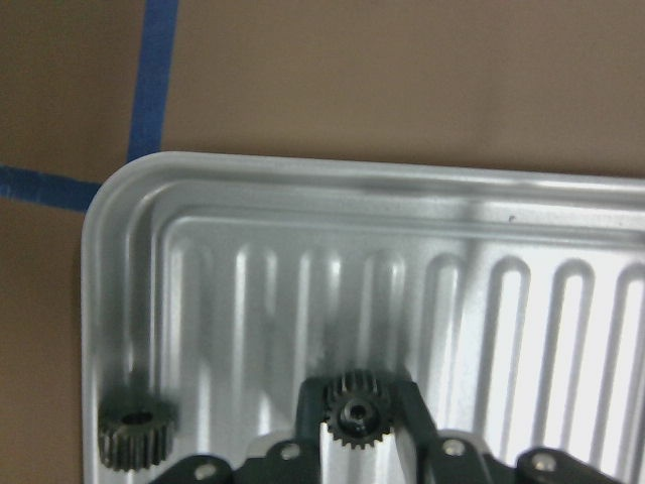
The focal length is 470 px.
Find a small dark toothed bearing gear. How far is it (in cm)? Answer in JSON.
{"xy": [357, 397], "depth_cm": 14.3}
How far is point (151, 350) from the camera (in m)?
0.152
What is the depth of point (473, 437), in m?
0.155
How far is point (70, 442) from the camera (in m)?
0.160
